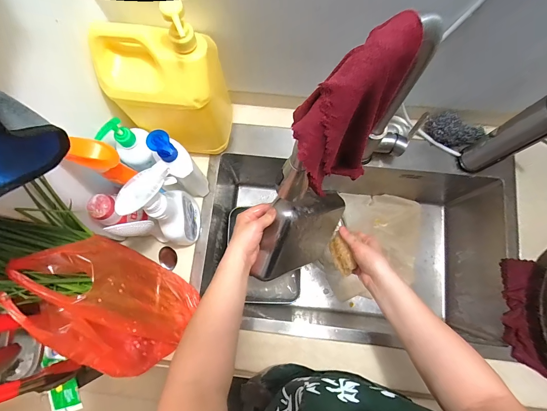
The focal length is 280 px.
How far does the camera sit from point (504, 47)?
1.935 feet

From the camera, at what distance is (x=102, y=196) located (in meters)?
0.464

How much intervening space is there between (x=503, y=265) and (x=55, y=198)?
832 mm

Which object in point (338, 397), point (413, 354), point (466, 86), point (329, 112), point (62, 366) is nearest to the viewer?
point (329, 112)

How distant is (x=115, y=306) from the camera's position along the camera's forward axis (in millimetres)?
410

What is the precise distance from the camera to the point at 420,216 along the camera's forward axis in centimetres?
78.8

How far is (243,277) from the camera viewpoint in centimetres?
44.6

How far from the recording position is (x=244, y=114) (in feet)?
2.091

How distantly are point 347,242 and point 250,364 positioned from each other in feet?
1.014

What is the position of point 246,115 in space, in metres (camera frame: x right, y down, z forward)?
(-0.061, -0.199, 0.637)

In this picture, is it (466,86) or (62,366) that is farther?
(466,86)

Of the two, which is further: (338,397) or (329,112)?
(338,397)

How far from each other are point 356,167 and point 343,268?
204 mm

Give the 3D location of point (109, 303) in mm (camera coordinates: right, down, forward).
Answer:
(-242, 145, 401)

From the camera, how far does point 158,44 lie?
0.398m

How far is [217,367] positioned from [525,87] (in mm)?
704

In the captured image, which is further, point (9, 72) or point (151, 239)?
point (151, 239)

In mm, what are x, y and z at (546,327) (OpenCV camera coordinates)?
(508, 227, 513)

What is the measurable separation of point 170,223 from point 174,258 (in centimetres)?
11.9

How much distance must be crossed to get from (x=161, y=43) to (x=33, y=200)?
273mm

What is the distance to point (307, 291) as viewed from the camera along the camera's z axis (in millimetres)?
998

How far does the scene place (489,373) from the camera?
345mm

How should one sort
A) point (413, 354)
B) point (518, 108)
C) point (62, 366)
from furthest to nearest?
point (518, 108)
point (62, 366)
point (413, 354)
